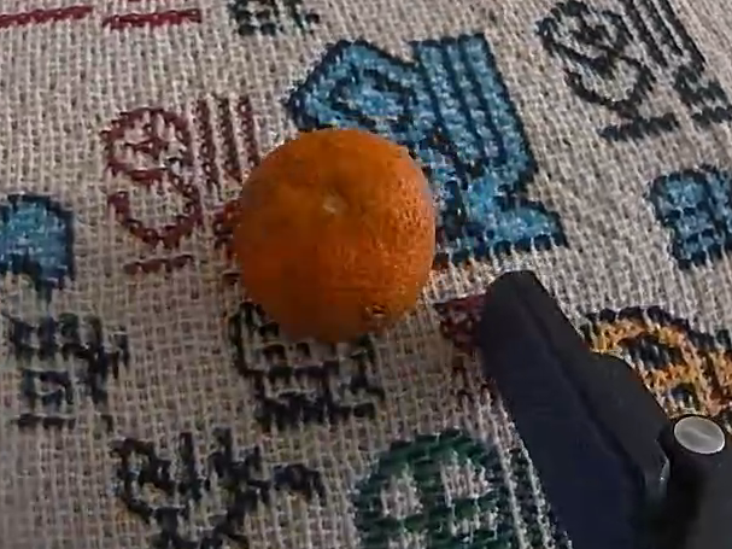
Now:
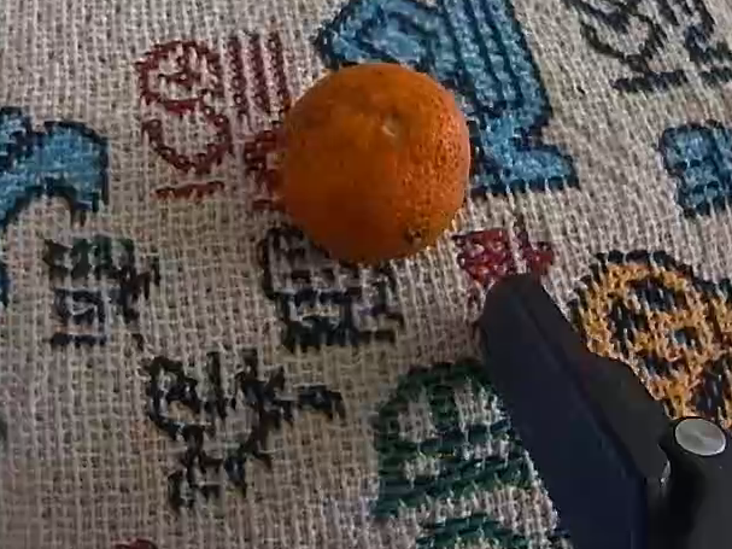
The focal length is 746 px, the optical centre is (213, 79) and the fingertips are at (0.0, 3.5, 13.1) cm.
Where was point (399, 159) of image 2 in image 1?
[342, 234]
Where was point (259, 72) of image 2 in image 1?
[229, 139]
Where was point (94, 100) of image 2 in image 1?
[59, 172]
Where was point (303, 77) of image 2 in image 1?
[274, 142]
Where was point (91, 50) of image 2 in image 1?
[55, 119]
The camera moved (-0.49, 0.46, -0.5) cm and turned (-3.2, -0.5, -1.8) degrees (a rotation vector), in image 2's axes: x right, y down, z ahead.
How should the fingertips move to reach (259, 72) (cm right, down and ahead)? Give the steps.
Same point in image 1: (229, 139)
Lens distortion: small
Without the rotation = (229, 139) rotated by (3.2, 0.5, 1.8) degrees = (234, 98)
Parallax in y = 98 - 72 = 26 px
Pixels from centre = 98 - 79 = 19 px
Depth = (focal length * move down - pixels from centre * move ahead) / parallax = (746 * 0.46 - 19 * (-0.5)) / 26 = (343.16 - (-9.5)) / 26 = 352.66 / 26 = 13.6 cm
Right of the camera = (x - centre x) * depth / focal length = (259 - 213) * 13.6 / 746 = 0.8 cm
Down from the camera = (y - centre y) * depth / focal length = (72 - 79) * 13.6 / 746 = -0.1 cm
Offset = (right, down, depth) - fingertips = (0.8, -0.1, 13.6) - (0.0, 3.5, 13.1) = (0.8, -3.6, 0.5) cm
Between the fingers? no
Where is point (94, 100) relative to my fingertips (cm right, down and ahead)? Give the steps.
Same point in image 1: (59, 172)
Lens distortion: small
Without the rotation = (59, 172) rotated by (3.2, 0.5, 1.8) degrees = (64, 125)
Parallax in x = 64 - 94 = -30 px
Pixels from centre = 64 - 213 = -149 px
Depth = (focal length * move right - pixels from centre * move ahead) / parallax = (746 * (-0.49) - (-149) * (-0.5)) / (-30) = (-365.54 - 74.5) / (-30) = -440.04 / (-30) = 14.7 cm
Right of the camera = (x - centre x) * depth / focal length = (94 - 213) * 14.7 / 746 = -2.3 cm
Down from the camera = (y - centre y) * depth / focal length = (100 - 79) * 14.7 / 746 = 0.4 cm
Offset = (right, down, depth) - fingertips = (-2.3, 0.4, 14.7) - (0.0, 3.5, 13.1) = (-2.3, -3.1, 1.6) cm
Between the fingers? no
